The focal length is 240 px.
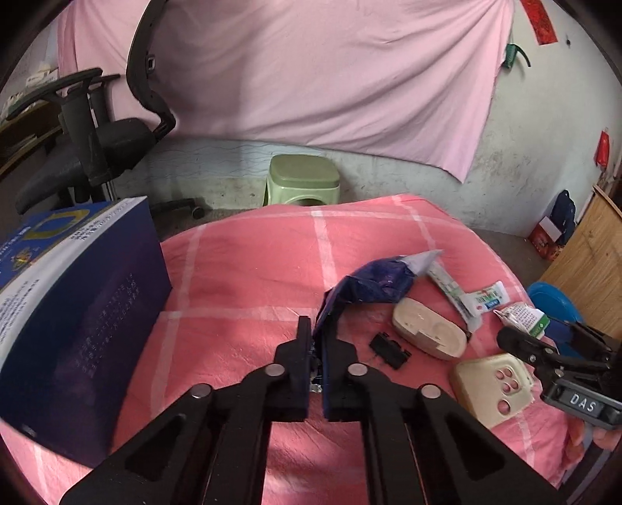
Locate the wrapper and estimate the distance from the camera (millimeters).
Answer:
(369,289), 136 millimeters

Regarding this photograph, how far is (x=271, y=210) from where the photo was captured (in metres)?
0.200

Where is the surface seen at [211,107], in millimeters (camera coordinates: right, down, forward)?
(-355, -544, 658)

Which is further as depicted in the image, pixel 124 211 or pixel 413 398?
pixel 124 211

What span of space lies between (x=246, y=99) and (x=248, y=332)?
2.729 feet

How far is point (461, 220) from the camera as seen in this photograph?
1239 mm

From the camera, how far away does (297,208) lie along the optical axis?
203 millimetres

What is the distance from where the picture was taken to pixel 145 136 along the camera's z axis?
43.3 centimetres

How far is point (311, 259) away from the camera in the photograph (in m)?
0.168

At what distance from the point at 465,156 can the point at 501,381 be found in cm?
107.7

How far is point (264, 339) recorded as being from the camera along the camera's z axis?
11.9 centimetres

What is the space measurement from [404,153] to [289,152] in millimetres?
482

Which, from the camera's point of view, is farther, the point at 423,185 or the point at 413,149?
the point at 423,185

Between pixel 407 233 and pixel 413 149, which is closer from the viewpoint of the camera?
pixel 407 233

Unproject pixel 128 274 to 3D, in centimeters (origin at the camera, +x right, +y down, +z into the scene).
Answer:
(-9.7, 0.6, 9.9)

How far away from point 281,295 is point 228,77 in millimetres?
828

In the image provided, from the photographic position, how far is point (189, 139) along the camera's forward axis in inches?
29.81

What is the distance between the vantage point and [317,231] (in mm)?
186
